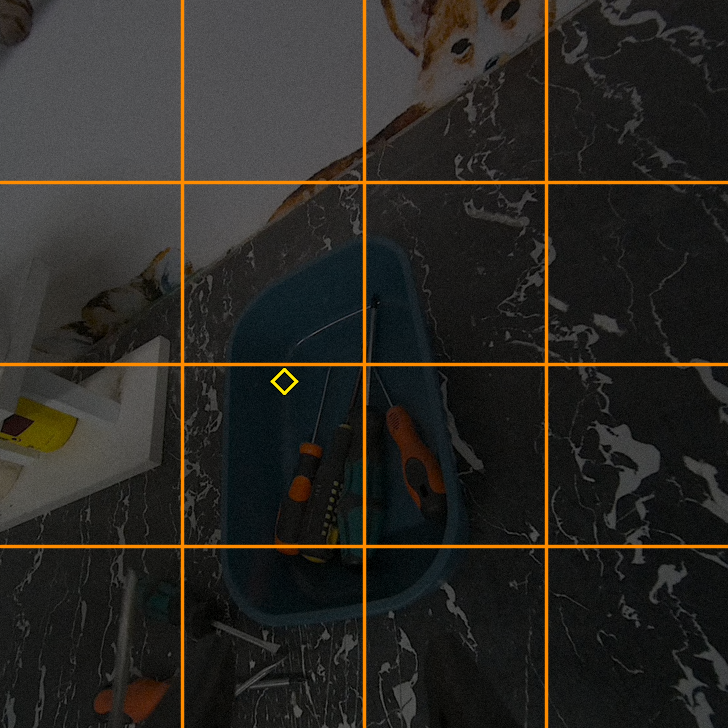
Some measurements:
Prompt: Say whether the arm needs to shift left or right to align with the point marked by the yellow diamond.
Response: left

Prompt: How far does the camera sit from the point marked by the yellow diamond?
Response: 41.7 centimeters

